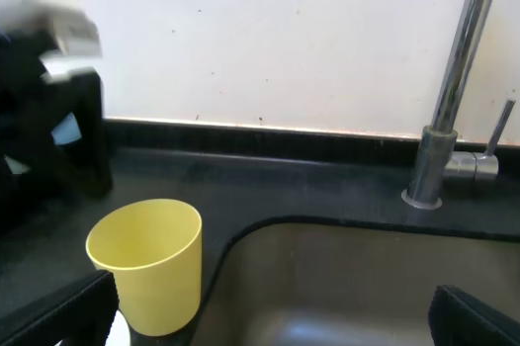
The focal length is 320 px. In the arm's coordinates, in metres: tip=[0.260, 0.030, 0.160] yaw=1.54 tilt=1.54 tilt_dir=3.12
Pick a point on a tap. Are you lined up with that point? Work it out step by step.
Tap: pixel (448, 110)
Where the gripper would land if lowered straight down: below the picture
Gap right in the picture ≈ 0.184 m
Gap up in the picture ≈ 0.279 m
Picture right, in the arm's axes = (cos(yaw), sin(yaw)) = (cos(1.54), sin(1.54)) = (0.031, 1.000)
Picture up, in the arm's axes = (-sin(yaw), cos(yaw)) = (-1.000, 0.031)
Move = gap right × picture right + gap up × picture up = 0.184 × (0.031, 1.000) + 0.279 × (-1.000, 0.031) = (-0.273, 0.193) m
Target = tip + move = (0.260, 0.030) + (-0.273, 0.193) = (-0.013, 0.223) m
Length of the move = √((-0.273)² + 0.193²) = 0.334 m
Lined up (within 0.02 m)? 0.334 ≥ 0.02, so no
